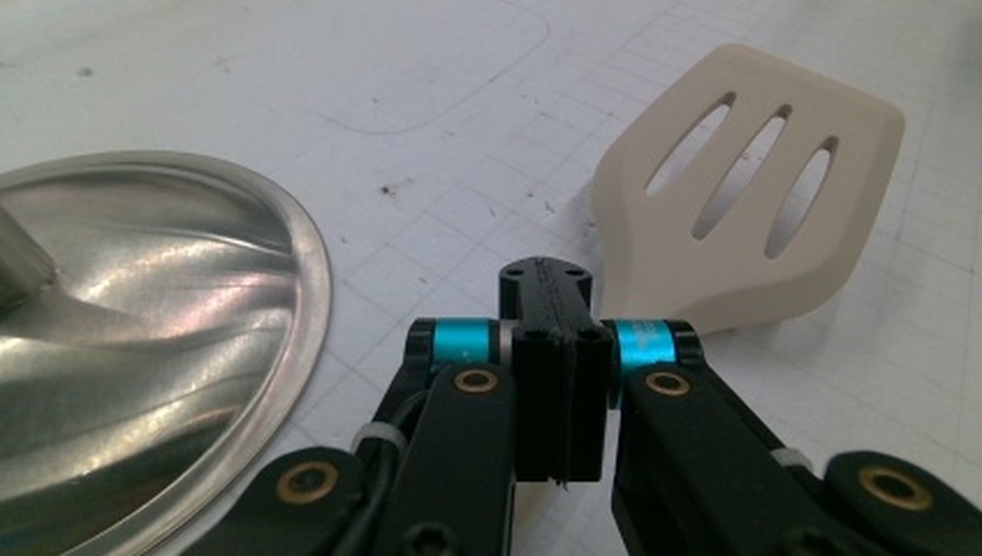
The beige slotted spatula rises 4.4 cm from the table.
